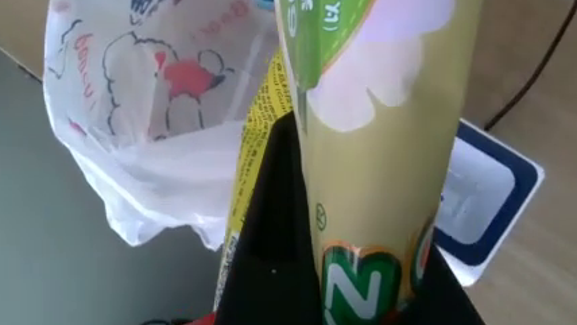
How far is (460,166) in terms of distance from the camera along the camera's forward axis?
1.076 ft

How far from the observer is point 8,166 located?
109.9cm

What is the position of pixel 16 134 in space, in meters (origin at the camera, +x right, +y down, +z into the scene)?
(-0.707, -0.074, 1.109)

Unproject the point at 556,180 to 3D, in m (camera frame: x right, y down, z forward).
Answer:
(0.233, 0.015, 0.387)

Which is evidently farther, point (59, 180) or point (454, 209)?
point (59, 180)

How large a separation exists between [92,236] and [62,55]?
36.15 inches

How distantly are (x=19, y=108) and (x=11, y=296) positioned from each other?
47.5 cm

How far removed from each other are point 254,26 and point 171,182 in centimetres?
17.9

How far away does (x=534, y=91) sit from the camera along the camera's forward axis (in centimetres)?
39.9

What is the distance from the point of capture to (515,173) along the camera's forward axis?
0.323 m

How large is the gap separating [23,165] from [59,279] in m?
0.307

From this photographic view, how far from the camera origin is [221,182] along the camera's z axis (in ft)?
1.006

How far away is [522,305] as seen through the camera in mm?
375

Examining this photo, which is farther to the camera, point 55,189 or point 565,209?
point 55,189

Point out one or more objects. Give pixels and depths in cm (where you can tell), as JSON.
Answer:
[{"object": "snack bag", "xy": [380, 76]}, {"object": "scanner", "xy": [494, 204], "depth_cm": 32.2}]

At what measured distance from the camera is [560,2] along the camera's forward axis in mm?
408

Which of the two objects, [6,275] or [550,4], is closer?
[550,4]

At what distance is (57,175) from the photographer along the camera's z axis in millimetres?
1087
